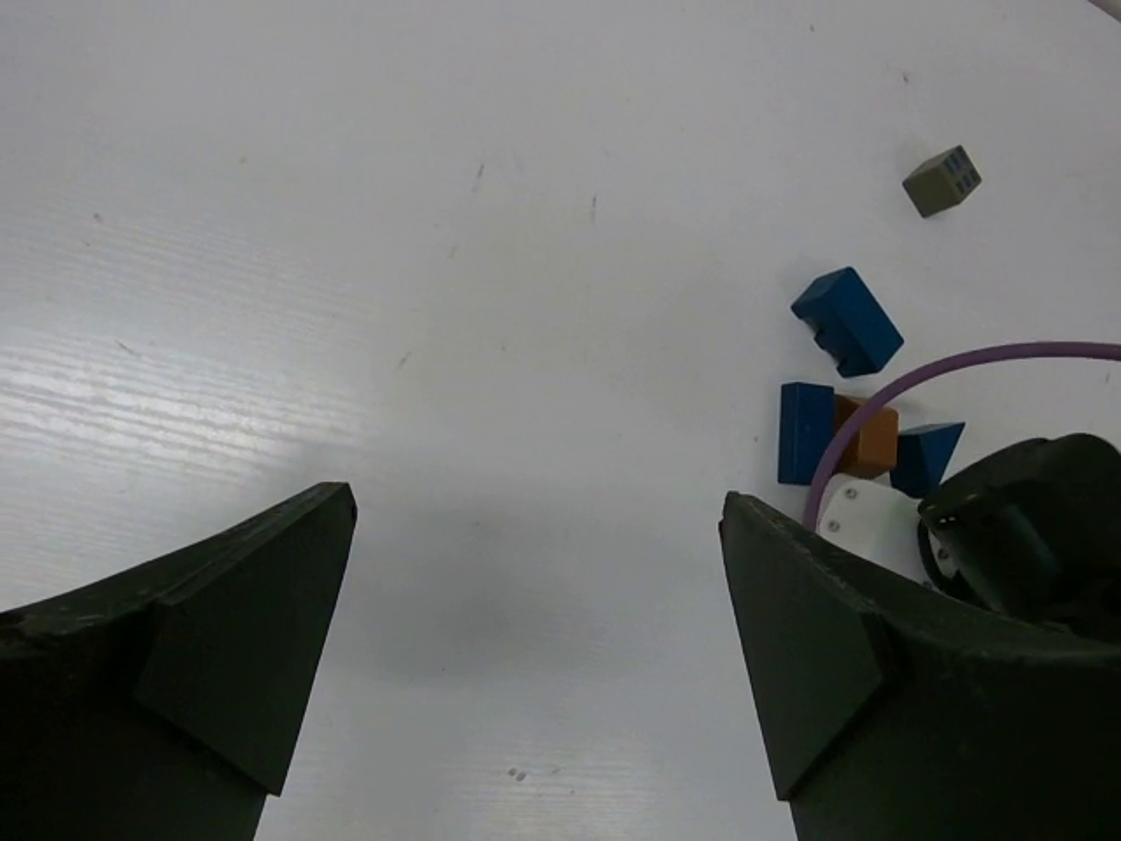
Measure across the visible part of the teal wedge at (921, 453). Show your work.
True size ~ 3.0 cm
Edge pixels: (899, 444), (947, 464)
Size in the image = sqrt((947 - 899)**2 + (464 - 444)**2) = 52 px
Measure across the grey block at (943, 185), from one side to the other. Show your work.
True size ~ 3.5 cm
Edge pixels: (928, 159), (956, 206)
Size in the image = sqrt((956 - 928)**2 + (206 - 159)**2) = 55 px
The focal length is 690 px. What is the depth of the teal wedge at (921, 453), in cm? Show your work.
Depth = focal length * true size / size in the image = 690 * 3.0 / 52 = 39.8 cm
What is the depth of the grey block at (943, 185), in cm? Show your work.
Depth = focal length * true size / size in the image = 690 * 3.5 / 55 = 43.9 cm
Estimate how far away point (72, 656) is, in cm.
6.5
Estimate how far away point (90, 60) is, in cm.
29.0
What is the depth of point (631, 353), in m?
0.38
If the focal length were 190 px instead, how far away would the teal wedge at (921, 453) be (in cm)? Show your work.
Depth = focal length * true size / size in the image = 190 * 3.0 / 52 = 11.0 cm
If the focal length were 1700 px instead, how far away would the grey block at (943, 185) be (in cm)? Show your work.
Depth = focal length * true size / size in the image = 1700 * 3.5 / 55 = 108.2 cm
